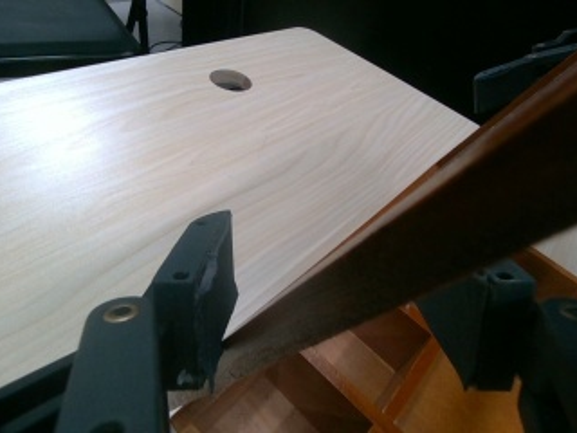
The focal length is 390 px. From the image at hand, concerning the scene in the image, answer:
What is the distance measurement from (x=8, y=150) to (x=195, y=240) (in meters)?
0.292

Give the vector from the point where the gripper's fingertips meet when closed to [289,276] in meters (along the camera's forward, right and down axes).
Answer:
(0.169, -0.008, 0.036)

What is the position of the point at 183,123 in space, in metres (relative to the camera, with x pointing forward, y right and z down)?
(0.376, -0.102, -0.090)

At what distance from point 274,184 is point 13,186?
0.198 meters

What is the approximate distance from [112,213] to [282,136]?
18.9cm

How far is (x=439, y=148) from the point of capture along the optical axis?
468 mm

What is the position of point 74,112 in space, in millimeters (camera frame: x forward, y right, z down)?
(347, -191, -93)

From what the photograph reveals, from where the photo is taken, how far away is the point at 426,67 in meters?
0.924

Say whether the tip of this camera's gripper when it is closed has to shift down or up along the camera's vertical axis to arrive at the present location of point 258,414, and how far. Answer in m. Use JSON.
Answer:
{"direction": "down", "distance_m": 0.099}

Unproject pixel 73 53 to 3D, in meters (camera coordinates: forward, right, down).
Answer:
(0.859, -0.478, -0.362)

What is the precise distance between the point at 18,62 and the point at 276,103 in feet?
2.229

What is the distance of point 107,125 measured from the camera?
1.133 ft

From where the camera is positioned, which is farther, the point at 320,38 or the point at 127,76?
the point at 320,38

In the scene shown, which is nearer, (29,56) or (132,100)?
(132,100)

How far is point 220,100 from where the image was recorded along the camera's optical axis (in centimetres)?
42.2

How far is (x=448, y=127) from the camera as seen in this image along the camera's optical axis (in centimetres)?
51.6

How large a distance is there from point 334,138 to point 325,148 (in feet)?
0.088

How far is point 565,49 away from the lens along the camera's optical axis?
0.838ft

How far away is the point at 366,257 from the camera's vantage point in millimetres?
50

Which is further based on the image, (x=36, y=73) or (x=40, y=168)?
(x=36, y=73)

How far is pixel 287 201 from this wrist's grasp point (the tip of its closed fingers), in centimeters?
22.4

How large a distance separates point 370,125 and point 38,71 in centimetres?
76.3

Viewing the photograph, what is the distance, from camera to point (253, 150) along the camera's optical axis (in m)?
0.374

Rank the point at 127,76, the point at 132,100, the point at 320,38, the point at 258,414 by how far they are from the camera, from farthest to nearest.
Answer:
the point at 320,38, the point at 127,76, the point at 132,100, the point at 258,414

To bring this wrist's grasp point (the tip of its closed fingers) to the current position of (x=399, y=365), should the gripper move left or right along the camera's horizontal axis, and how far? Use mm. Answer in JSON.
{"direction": "right", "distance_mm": 61}

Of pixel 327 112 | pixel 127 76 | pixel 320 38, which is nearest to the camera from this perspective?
pixel 127 76

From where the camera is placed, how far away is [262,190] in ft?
1.111
